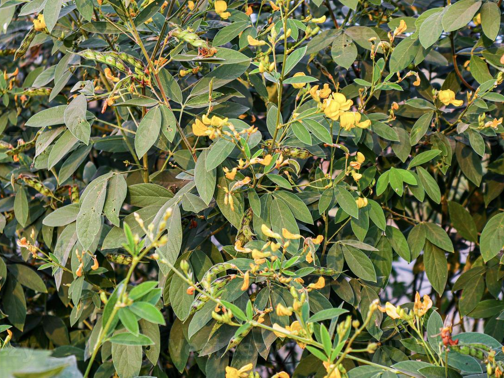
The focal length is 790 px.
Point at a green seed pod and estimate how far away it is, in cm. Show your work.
Location: (213, 291)
Endpoints: (190, 311), (232, 275)
Size in the image = sqrt((232 - 190)^2 + (311 - 275)^2) = 55 px
Real size ≈ 5.6 cm
Depth = focal length * real size / size in the image = 790 * 5.6 / 55 = 80.4 cm
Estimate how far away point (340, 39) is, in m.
1.02
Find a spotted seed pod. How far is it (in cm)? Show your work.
Location: (104, 59)
Endpoints: (80, 51), (127, 67)
Size in the image = sqrt((127 - 80)^2 + (67 - 51)^2) = 50 px
Real size ≈ 5.5 cm
Depth = focal length * real size / size in the image = 790 * 5.5 / 50 = 86.9 cm
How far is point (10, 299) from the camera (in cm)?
109.4
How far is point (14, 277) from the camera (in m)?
1.11
